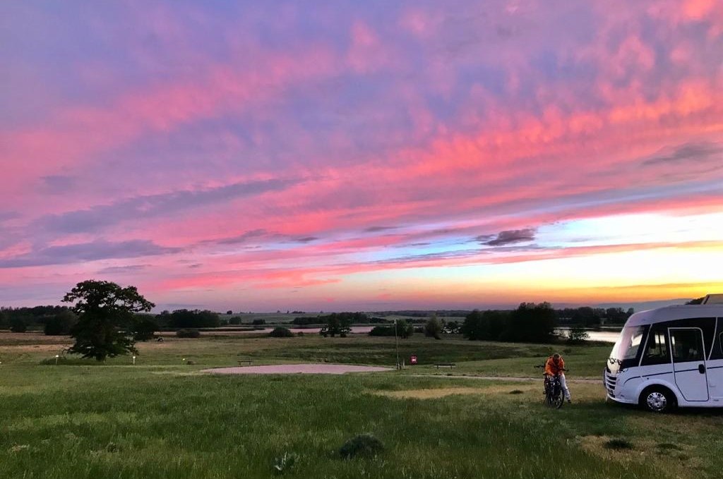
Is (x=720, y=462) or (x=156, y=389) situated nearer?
(x=720, y=462)

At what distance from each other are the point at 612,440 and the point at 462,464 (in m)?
5.02

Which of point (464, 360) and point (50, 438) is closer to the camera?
point (50, 438)

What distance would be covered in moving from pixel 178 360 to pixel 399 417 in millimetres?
55294

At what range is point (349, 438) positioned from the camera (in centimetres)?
1206

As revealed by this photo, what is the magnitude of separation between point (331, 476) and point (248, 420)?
746 cm

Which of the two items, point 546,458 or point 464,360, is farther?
point 464,360

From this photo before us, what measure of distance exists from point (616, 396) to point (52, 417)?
59.6 ft

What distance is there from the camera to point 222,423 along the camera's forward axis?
48.3ft

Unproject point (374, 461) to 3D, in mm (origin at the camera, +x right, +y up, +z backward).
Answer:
(240, -4081, -9609)

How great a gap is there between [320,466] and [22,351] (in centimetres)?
7796

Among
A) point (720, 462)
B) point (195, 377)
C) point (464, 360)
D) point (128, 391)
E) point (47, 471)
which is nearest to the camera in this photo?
point (47, 471)

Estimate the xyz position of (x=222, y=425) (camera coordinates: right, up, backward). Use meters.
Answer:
(-3.79, -5.09, -14.30)

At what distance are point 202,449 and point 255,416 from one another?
4967 mm

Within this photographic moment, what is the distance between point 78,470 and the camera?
29.6 ft

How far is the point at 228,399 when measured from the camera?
20.5 meters

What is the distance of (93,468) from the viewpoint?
914 centimetres

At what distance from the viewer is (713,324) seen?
1670 cm

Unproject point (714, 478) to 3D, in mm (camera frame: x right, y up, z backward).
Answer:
(6350, -4310, -9430)

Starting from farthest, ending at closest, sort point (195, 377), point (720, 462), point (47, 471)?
1. point (195, 377)
2. point (720, 462)
3. point (47, 471)

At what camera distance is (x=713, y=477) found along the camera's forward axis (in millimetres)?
9547

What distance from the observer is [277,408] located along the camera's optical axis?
17922 mm

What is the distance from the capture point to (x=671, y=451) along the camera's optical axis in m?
11.6
